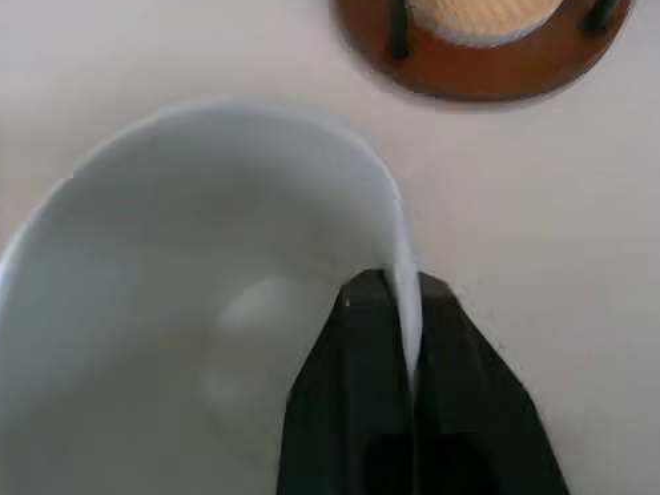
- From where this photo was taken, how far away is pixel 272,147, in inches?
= 3.3
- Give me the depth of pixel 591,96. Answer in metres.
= 0.175
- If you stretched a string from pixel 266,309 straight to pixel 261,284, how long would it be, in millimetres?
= 7
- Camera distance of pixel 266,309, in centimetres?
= 13.9
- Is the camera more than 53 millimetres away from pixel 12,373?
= Yes
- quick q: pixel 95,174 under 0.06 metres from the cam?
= No
